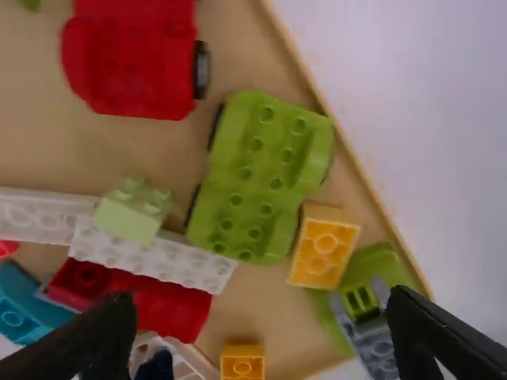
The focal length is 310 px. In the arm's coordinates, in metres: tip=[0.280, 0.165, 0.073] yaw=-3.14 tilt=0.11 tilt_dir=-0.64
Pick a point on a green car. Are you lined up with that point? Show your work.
Green car: pixel (254, 181)
Where the gripper would land: (273, 202)
Gap right in the image: about -0.010 m
Gap up in the image: about 0.012 m
Image right, in the arm's axes = (cos(yaw), sin(yaw)) = (cos(-3.14), sin(-3.14)) = (-1.000, -0.002)
Image up, in the arm's axes = (-sin(yaw), cos(yaw)) = (0.002, -1.000)
Move = gap right * image right + gap up * image up = -0.010 * (-1.000, -0.002) + 0.012 * (0.002, -1.000) = (0.010, -0.012) m
Target = tip + move = (0.280, 0.165) + (0.010, -0.012) = (0.290, 0.153) m
Distance to move = sqrt(0.010^2 + (-0.012)^2) = 0.016 m
Lined up (within 0.02 m)? 0.016 < 0.02, so yes
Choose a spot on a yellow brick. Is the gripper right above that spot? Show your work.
Yellow brick: pixel (323, 247)
Where the gripper would land: (273, 202)
Gap right in the image: about 0.029 m
Gap up in the image: about -0.030 m
Image right, in the arm's axes = (cos(yaw), sin(yaw)) = (cos(-3.14), sin(-3.14)) = (-1.000, -0.002)
Image up, in the arm's axes = (-sin(yaw), cos(yaw)) = (0.002, -1.000)
Move = gap right * image right + gap up * image up = 0.029 * (-1.000, -0.002) + (-0.030) * (0.002, -1.000) = (-0.029, 0.030) m
Target = tip + move = (0.280, 0.165) + (-0.029, 0.030) = (0.251, 0.195) m
Distance to move = sqrt((-0.029)^2 + 0.030^2) = 0.042 m
Lined up (within 0.02 m)? 0.042 >= 0.02, so no
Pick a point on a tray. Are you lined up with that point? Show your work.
Tray: pixel (278, 314)
Where the gripper would land: (273, 202)
Gap right in the image: about 0.004 m
Gap up in the image: about -0.107 m
Image right, in the arm's axes = (cos(yaw), sin(yaw)) = (cos(-3.14), sin(-3.14)) = (-1.000, -0.002)
Image up, in the arm's axes = (-sin(yaw), cos(yaw)) = (0.002, -1.000)
Move = gap right * image right + gap up * image up = 0.004 * (-1.000, -0.002) + (-0.107) * (0.002, -1.000) = (-0.004, 0.107) m
Target = tip + move = (0.280, 0.165) + (-0.004, 0.107) = (0.276, 0.272) m
Distance to move = sqrt((-0.004)^2 + 0.107^2) = 0.107 m
Lined up (within 0.02 m)? 0.107 >= 0.02, so no
